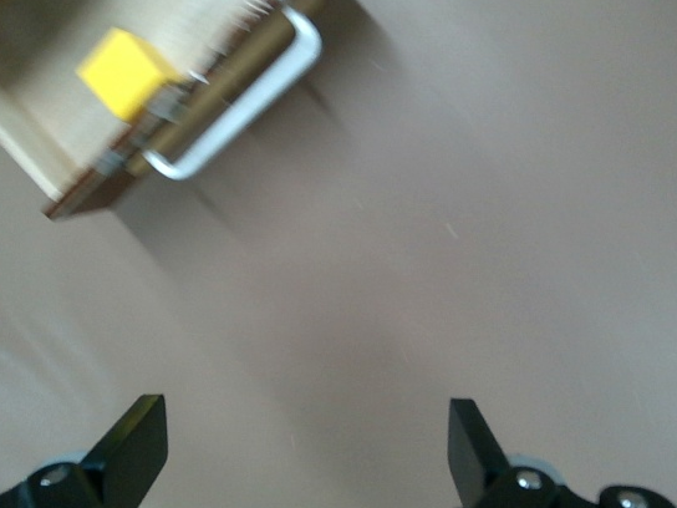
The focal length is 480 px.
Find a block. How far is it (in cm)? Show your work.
Position in the image: (127, 72)
Opposite edges: (99, 45), (148, 97)
Apparent size = √((148 − 99)² + (97 − 45)²) = 71 px
Physical size ≈ 5.5 cm
Distance = focal length × physical size / apparent size = 480 × 5.5 / 71 = 37.2 cm
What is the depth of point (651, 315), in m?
0.493
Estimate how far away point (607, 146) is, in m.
0.479
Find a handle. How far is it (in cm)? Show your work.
Position in the image: (243, 108)
Opposite edges: (163, 175), (312, 22)
Apparent size = √((312 − 163)² + (175 − 22)²) = 214 px
Physical size ≈ 17.0 cm
Distance = focal length × physical size / apparent size = 480 × 17.0 / 214 = 38.1 cm
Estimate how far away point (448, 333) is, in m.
0.526
